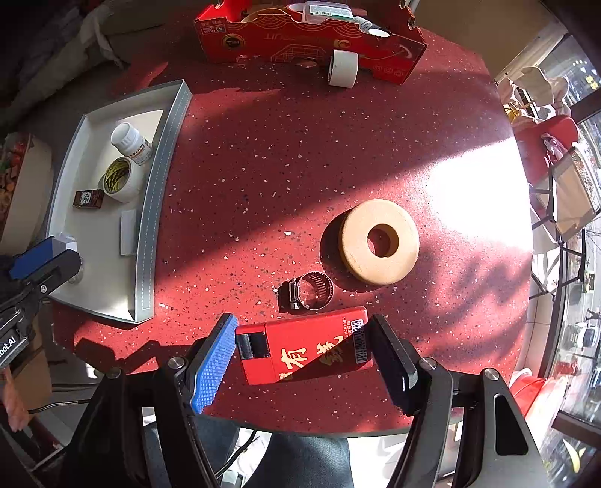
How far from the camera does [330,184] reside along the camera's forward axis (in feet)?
0.76

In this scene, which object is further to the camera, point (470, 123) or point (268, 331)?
point (470, 123)

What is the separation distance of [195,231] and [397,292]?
219 mm

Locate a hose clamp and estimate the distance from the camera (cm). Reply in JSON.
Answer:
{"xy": [309, 291], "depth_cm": 22.2}

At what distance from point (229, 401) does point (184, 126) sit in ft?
1.07

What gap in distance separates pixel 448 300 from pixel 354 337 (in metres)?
0.19

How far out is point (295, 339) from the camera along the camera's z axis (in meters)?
0.11

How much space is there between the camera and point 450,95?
0.25 m

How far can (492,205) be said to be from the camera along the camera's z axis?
0.24 m

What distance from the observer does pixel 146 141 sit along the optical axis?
7.86 inches

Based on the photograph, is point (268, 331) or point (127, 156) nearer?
point (268, 331)

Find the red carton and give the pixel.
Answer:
[311, 36]

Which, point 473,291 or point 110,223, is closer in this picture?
point 110,223

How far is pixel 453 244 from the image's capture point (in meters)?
0.23

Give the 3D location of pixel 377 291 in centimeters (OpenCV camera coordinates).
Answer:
(7.6, 3.5, 22.5)

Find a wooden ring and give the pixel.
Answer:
(379, 242)

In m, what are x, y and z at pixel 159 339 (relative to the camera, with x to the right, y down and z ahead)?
(-0.158, 0.091, 0.209)

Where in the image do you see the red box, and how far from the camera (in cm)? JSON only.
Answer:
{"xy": [306, 349], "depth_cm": 10.8}

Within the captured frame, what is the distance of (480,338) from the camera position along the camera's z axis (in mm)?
226

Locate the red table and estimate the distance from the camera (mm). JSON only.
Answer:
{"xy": [262, 169], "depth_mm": 228}

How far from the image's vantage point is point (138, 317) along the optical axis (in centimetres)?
17.7

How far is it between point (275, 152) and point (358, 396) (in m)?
0.28
